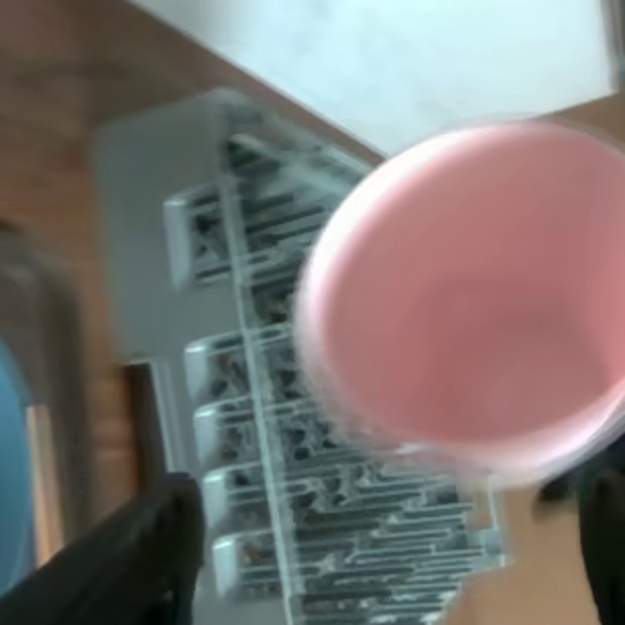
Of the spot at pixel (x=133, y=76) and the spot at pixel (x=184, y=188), the spot at pixel (x=184, y=188) is higher.
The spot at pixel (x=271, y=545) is 9.0 cm above the work surface.
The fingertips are 28.4 cm off the work surface.
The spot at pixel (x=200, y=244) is 7.5 cm above the work surface.
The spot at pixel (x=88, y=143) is 0.0 cm above the work surface.
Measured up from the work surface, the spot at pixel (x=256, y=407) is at 9.5 cm.
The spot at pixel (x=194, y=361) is 5.9 cm above the work surface.
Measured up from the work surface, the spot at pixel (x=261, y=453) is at 9.4 cm.
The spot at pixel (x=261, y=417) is 9.7 cm above the work surface.
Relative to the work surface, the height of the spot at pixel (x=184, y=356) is 5.4 cm.
